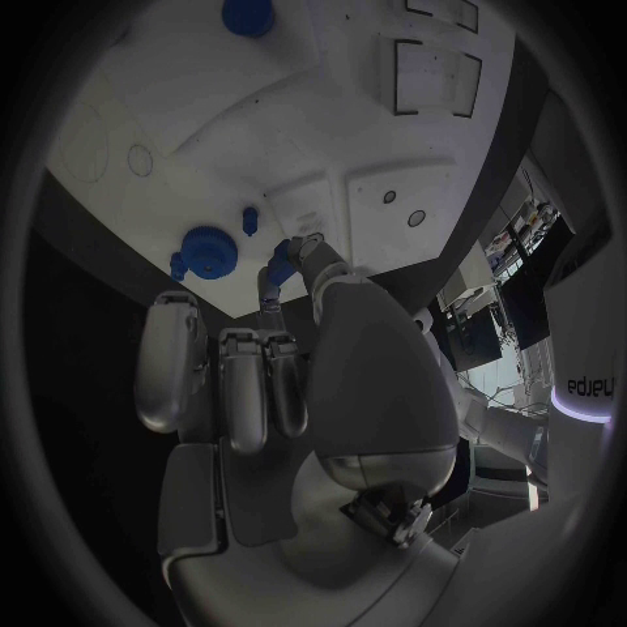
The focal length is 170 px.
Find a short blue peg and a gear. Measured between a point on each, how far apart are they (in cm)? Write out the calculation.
Short blue peg: pixel (248, 218), depth: about 13.7 cm
Gear: pixel (207, 250), depth: about 15.0 cm
Offset across the image: about 5.1 cm
Depth offset = 15.0 - 13.7 = 1.3 cm
Straight-line distance = sqrt(offset across the image^2 + depth offset^2) = sqrt(5.1^2 + 1.3^2) = 5.3 cm
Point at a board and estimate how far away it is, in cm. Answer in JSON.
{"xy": [314, 119], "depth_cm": 9.0}
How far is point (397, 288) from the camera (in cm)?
32.7
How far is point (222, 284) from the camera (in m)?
0.223
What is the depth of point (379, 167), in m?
0.122
